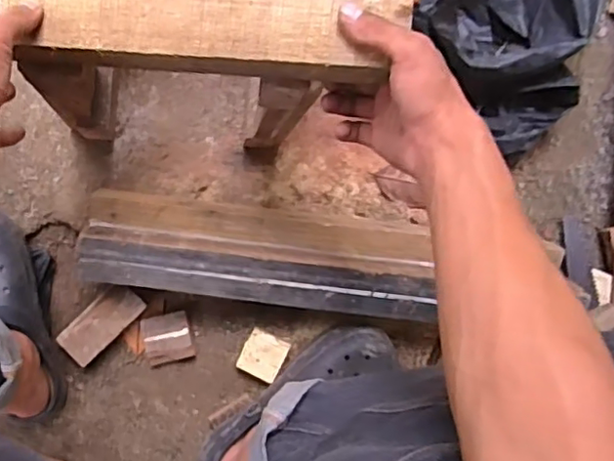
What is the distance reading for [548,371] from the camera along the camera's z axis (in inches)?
12.53

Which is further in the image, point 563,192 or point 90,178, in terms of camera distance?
point 563,192

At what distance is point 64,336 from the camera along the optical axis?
67.8 cm

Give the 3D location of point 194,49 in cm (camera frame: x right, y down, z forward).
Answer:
(-8.9, -13.3, 45.8)

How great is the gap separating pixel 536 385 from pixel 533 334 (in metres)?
0.03

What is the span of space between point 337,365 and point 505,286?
0.35 meters

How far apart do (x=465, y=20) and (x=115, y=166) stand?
1.389 ft

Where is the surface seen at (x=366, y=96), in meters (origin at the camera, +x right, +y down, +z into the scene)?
(0.041, -0.105, 0.533)

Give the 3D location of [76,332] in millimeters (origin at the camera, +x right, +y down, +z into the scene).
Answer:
(-290, 126, 679)

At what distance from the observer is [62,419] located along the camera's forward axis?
0.69 m

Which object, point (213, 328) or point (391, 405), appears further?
point (213, 328)

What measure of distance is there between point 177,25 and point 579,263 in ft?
1.84

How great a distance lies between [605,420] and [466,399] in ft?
0.21

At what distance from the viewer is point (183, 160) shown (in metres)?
0.72

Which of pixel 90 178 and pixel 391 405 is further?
pixel 90 178

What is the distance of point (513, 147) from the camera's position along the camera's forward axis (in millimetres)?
738

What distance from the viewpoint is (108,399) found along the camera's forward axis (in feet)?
2.31

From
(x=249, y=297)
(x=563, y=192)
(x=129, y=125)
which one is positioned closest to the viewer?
(x=249, y=297)

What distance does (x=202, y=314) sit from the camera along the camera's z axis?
73.0cm

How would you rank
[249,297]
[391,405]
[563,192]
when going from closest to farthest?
1. [391,405]
2. [249,297]
3. [563,192]

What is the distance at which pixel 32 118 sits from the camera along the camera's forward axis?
69.3 cm

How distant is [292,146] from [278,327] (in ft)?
0.73

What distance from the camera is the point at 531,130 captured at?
73.9 centimetres
